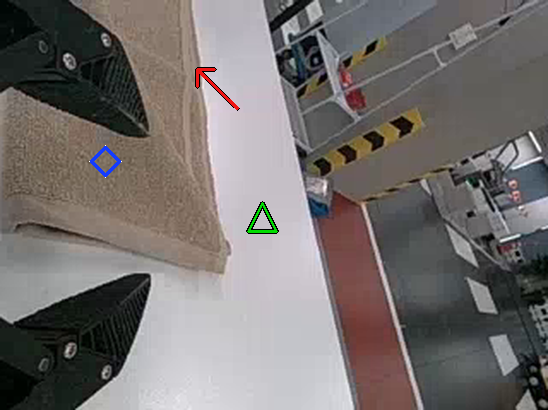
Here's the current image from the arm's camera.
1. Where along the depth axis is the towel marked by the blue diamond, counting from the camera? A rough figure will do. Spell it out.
two hundred fifty-six millimetres
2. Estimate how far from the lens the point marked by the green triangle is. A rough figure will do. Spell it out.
four hundred eight millimetres
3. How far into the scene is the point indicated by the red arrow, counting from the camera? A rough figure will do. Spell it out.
four hundred millimetres
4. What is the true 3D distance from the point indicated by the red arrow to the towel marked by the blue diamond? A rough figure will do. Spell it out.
one hundred eighty-eight millimetres
